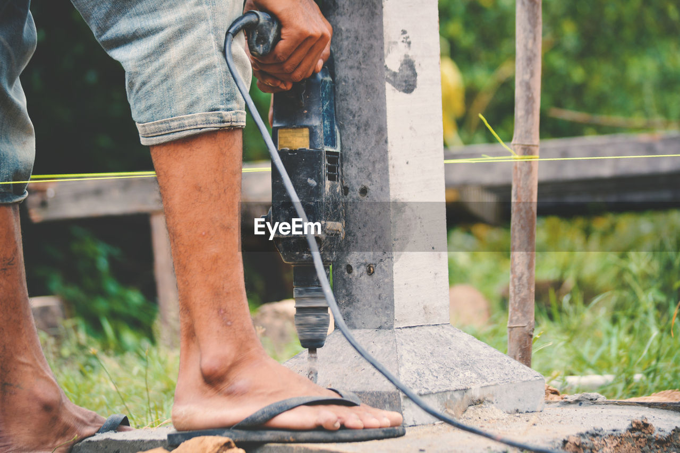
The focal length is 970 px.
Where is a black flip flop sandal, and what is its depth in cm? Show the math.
Pixel: (284, 435)
Opposite edges: (168, 435), (402, 427)
Size in the image = sqrt((402 - 168)^2 + (435 - 427)^2) = 234 px
True size ≈ 24.5 cm
Distance = focal length * true size / size in the image = 970 * 24.5 / 234 = 101.6 cm
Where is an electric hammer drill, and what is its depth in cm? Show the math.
Pixel: (308, 179)
Opposite edges: (271, 16), (314, 378)
Size in the image = sqrt((314 - 271)^2 + (378 - 16)^2) = 365 px
True size ≈ 43.5 cm
Distance = focal length * true size / size in the image = 970 * 43.5 / 365 = 115.6 cm
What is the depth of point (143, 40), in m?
1.043
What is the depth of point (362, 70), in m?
1.238
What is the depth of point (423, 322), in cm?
123.5
